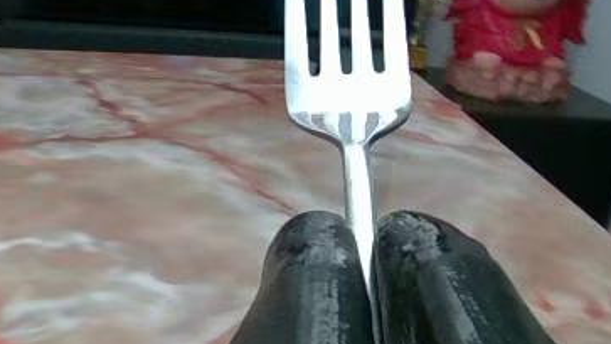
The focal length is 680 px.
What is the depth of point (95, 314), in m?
0.302
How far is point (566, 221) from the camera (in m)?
0.442
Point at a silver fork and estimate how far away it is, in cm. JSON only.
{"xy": [352, 108], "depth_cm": 12.6}
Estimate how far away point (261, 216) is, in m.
0.410
